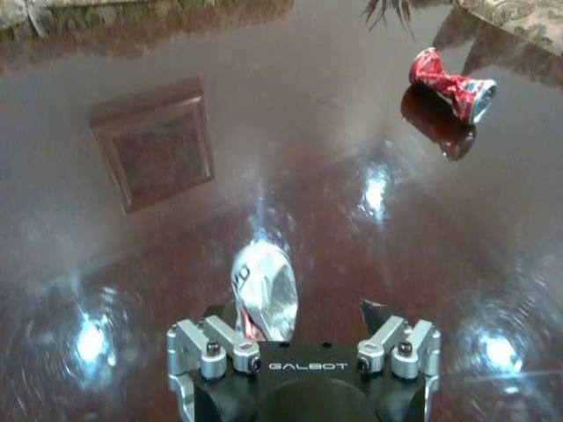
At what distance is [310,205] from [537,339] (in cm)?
22.1

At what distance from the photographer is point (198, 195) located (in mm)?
319

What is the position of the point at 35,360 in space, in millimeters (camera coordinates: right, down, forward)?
(-192, 85, 220)

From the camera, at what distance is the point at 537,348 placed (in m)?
0.237

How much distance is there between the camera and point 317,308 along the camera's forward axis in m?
0.253

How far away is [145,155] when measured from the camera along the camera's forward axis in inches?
13.63

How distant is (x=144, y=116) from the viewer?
1.278 feet

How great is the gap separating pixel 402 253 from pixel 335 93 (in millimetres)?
244

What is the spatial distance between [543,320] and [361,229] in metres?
0.166

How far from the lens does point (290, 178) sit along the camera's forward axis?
13.54 inches

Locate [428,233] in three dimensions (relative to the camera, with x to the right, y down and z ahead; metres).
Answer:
(0.156, 0.015, 0.307)

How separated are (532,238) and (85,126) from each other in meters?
0.542

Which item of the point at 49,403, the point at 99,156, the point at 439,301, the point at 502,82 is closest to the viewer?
the point at 49,403

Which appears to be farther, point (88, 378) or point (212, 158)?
point (212, 158)

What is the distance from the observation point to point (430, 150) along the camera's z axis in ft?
1.269

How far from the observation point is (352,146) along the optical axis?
0.387 meters

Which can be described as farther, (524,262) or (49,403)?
(524,262)
